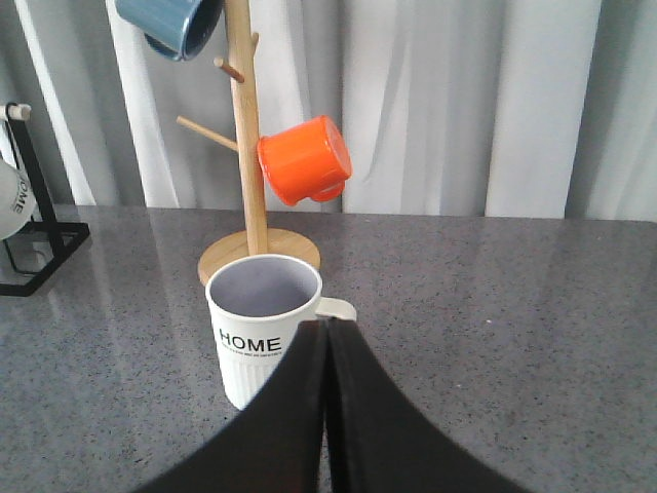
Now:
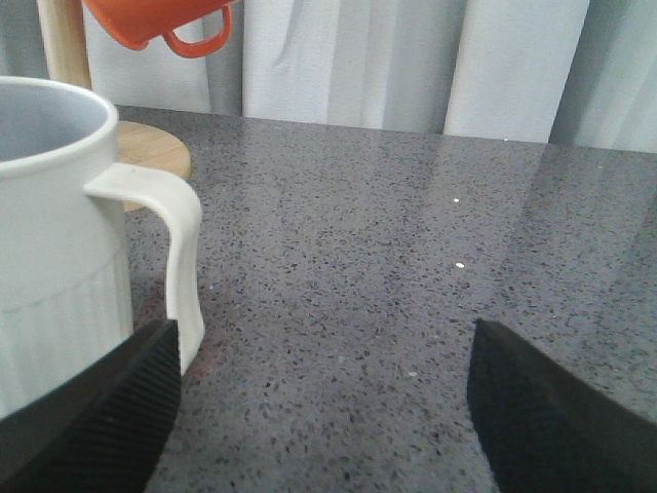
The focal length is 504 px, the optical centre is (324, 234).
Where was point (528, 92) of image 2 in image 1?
[543, 186]
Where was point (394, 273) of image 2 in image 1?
[449, 328]
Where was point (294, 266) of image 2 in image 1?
[390, 325]
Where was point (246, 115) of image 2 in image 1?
[345, 211]
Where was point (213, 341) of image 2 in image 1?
hidden
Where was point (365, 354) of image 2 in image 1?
[433, 376]
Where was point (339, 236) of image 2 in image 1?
[415, 304]
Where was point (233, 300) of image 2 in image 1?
hidden
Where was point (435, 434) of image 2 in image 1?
[469, 415]
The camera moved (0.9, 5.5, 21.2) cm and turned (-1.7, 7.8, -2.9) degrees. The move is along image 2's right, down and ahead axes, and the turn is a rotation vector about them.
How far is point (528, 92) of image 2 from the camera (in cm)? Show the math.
Match in image 1: (543, 186)
Lens distortion: small
Without the rotation = (543, 186) rotated by (1.7, -7.8, 2.9) degrees = (468, 182)
Shift in y = 182 - 92 = 90 px
Pixels from centre = 182 - 234 = -52 px
Depth = (focal length × move down - pixels from centre × move ahead) / shift = (504 × 5.5 - (-52) × 21.2) / 90 = (2772 - (-1102.4)) / 90 = 3874.4 / 90 = 43.0 cm
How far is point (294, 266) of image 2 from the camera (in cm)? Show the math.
Match in image 1: (390, 325)
Lens distortion: small
Without the rotation = (390, 325) rotated by (1.7, -7.8, 2.9) degrees = (317, 310)
Shift in y = 310 - 266 = 44 px
Pixels from centre = 310 - 234 = 76 px
Depth = (focal length × move down - pixels from centre × move ahead) / shift = (504 × 5.5 - 76 × 21.2) / 44 = (2772 - 1611.2) / 44 = 1160.8 / 44 = 26.4 cm
